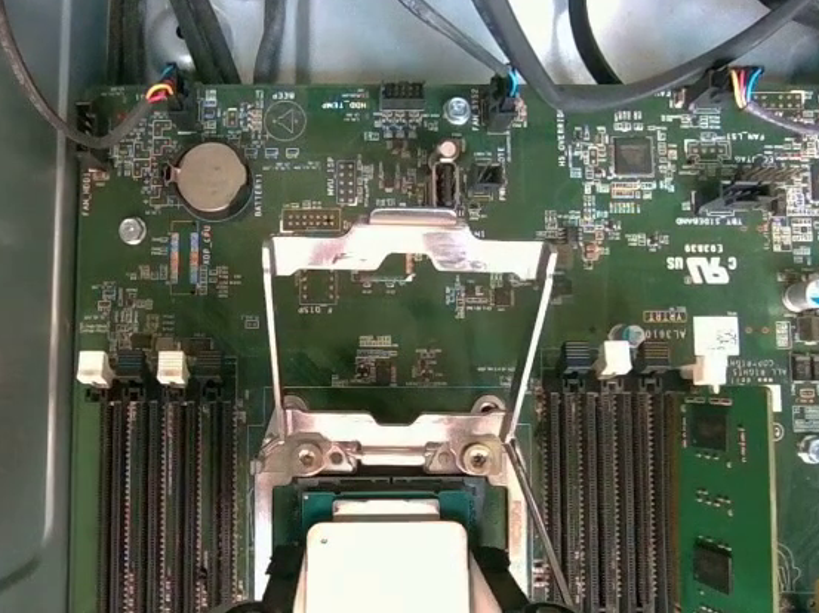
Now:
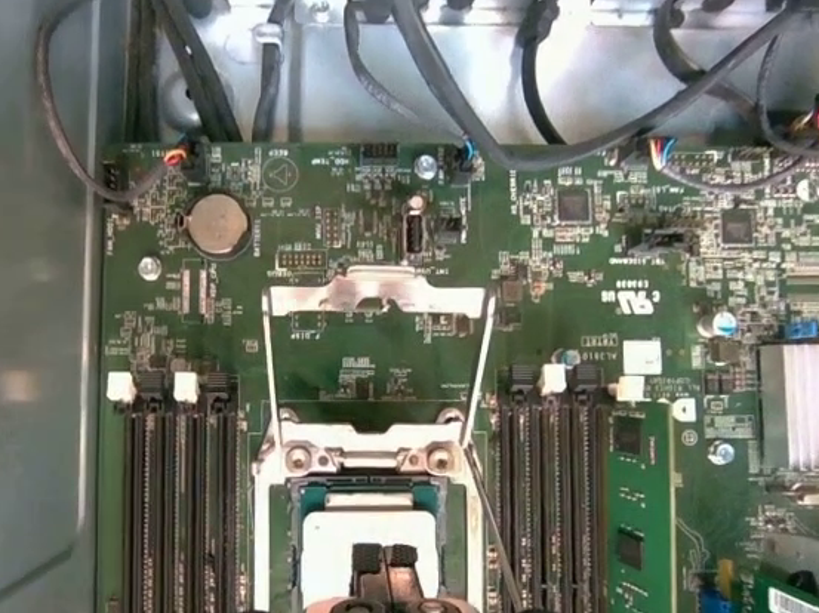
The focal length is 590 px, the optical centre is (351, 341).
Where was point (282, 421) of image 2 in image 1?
[287, 409]
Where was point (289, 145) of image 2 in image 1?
[296, 87]
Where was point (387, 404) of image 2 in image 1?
[412, 391]
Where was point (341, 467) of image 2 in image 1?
[358, 465]
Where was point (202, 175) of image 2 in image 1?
[193, 121]
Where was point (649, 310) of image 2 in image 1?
[724, 279]
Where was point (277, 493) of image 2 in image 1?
[282, 497]
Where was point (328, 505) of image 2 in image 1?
[337, 514]
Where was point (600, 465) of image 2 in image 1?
[670, 464]
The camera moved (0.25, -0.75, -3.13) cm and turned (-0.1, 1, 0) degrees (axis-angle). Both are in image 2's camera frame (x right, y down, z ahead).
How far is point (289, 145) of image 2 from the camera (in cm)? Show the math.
Match in image 1: (296, 87)
Lens distortion: small
With the camera's turn undone = (296, 87) rotated by (0.1, -1, 0) degrees = (286, 85)
Shift in y = 85 - 145 = -60 px
Pixels from centre = 85 - 341 = -256 px
Depth = (focal length * move down - pixels from centre * move ahead) / shift = (590 * (-0.75) - (-256) * (-3.13)) / (-60) = (-442.5 - 801.28) / (-60) = -1243.78 / (-60) = 20.7 cm
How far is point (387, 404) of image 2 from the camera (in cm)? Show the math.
Match in image 1: (412, 391)
Lens distortion: small
With the camera's turn undone = (412, 391) rotated by (0.1, -1, 0) degrees = (402, 390)
Shift in x = 402 - 387 = 15 px
Pixels from centre = 402 - 351 = 51 px
Depth = (focal length * move right - pixels from centre * move ahead) / shift = (590 * 0.25 - 51 * (-3.13)) / 15 = (147.5 - (-159.63)) / 15 = 307.13 / 15 = 20.5 cm
